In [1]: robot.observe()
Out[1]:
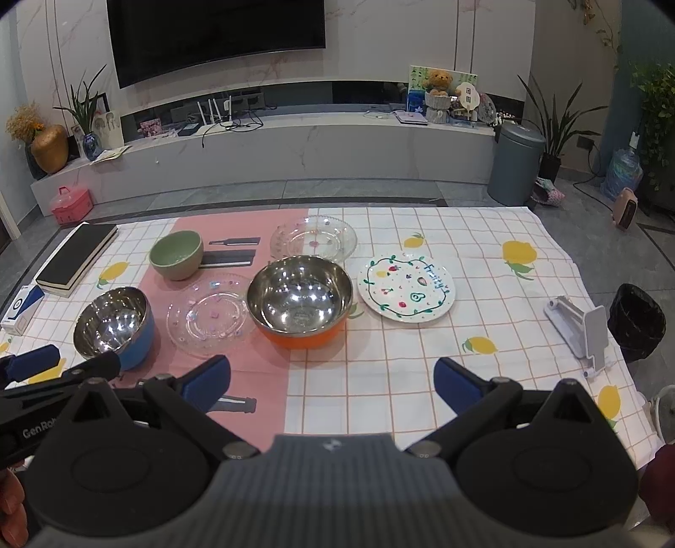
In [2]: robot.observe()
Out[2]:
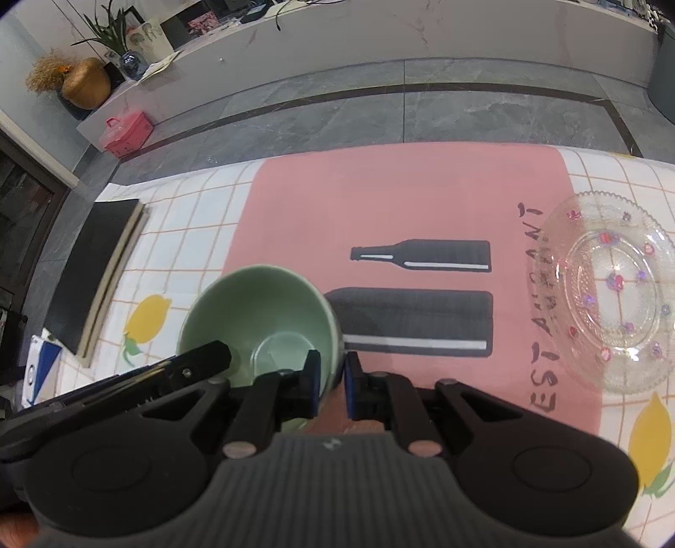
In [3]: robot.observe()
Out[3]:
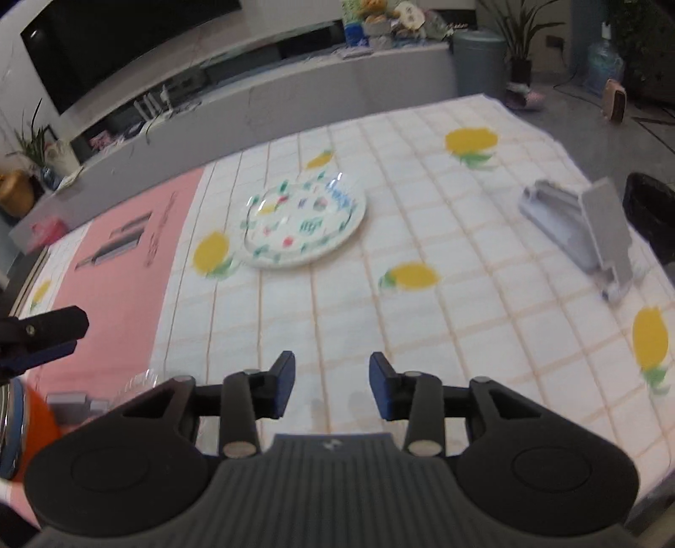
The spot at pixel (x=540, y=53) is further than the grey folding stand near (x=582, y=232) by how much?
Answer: 1019 mm
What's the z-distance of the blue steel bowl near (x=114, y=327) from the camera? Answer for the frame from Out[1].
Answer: 375 mm
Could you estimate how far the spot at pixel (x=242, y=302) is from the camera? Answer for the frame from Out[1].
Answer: 461 mm
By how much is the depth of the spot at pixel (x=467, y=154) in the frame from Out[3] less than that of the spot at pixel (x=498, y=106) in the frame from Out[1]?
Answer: 1119 mm
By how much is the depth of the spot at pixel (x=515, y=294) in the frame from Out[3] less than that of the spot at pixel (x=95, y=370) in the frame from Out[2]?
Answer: 54 mm
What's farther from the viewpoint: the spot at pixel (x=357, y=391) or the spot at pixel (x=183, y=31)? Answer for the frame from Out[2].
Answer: the spot at pixel (x=183, y=31)
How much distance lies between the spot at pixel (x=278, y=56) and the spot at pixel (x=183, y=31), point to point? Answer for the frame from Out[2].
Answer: 672 mm
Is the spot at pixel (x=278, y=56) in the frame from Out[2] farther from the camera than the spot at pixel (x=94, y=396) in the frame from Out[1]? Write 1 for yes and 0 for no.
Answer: 1
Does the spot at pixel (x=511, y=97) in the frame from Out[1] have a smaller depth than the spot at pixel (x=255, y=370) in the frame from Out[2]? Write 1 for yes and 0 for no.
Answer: 0
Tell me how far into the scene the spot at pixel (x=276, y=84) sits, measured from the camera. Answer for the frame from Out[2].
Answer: 1154 mm
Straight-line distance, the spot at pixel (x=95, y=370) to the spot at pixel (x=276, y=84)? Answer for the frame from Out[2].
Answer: 1298 mm
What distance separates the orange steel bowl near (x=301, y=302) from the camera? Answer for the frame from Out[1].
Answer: 408 mm
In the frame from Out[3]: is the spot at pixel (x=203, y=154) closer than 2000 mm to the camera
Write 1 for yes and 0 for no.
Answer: 1
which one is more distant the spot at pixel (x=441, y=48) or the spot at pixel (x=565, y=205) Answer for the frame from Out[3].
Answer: the spot at pixel (x=441, y=48)
